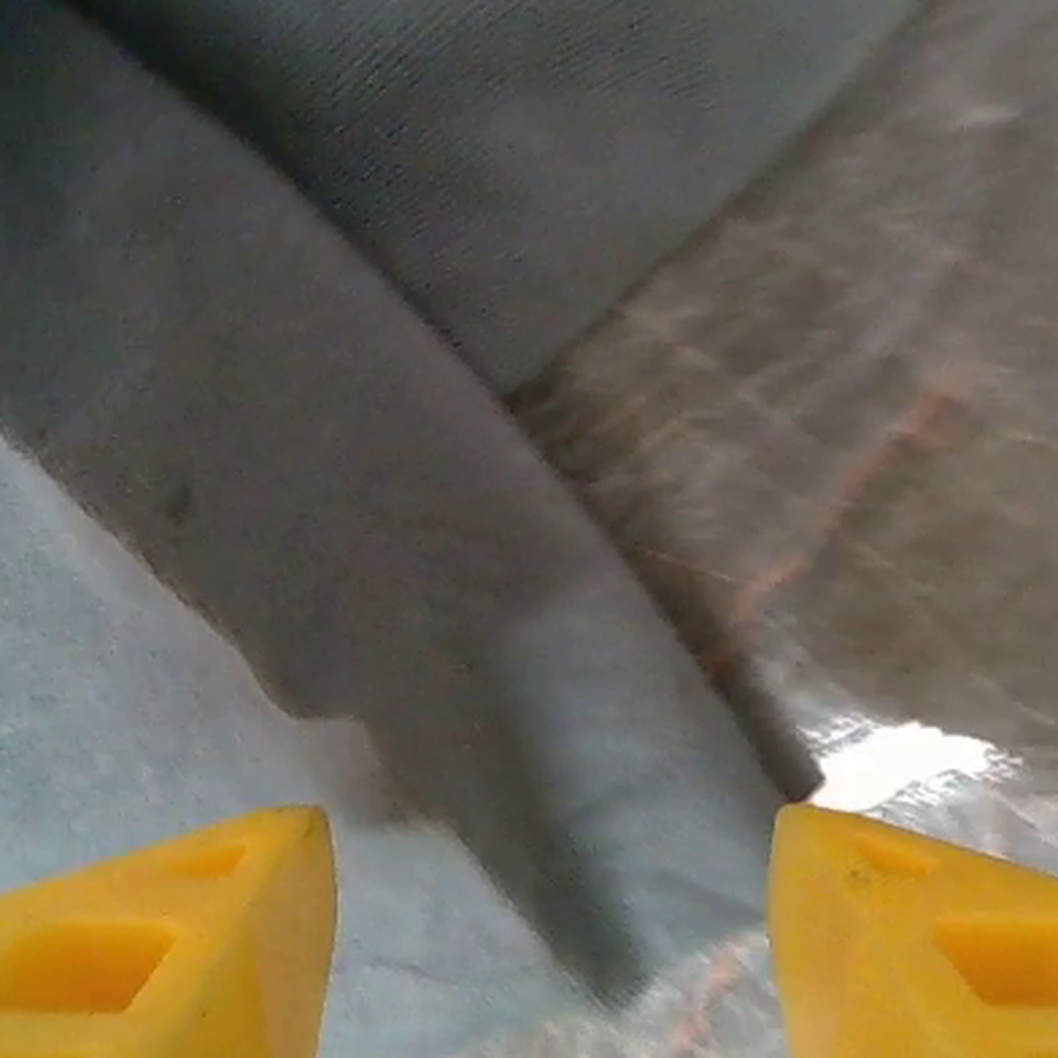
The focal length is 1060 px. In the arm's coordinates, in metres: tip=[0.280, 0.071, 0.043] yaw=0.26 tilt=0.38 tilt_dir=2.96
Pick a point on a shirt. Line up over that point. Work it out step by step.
Shirt: at (592, 819)
Where the gripper would land: (614, 741)
Offset right in the image ≈ -0.003 m
Offset up in the image ≈ -0.011 m
Image right, in the arm's axes = (cos(yaw), sin(yaw)) = (cos(0.26), sin(0.26)) = (0.966, 0.257)
Image up, in the arm's axes = (-sin(yaw), cos(yaw)) = (-0.257, 0.966)
Move = offset right × image right + offset up × image up = -0.003 × (0.966, 0.257) + (-0.011) × (-0.257, 0.966) = (0.000, -0.011) m
New position = tip + move = (0.280, 0.071) + (0.000, -0.011) = (0.280, 0.060) m
Distance to move = √(0.000² + (-0.011)²) = 0.011 m
Already lined up (within 0.02 m)? 0.011 < 0.02, so yes
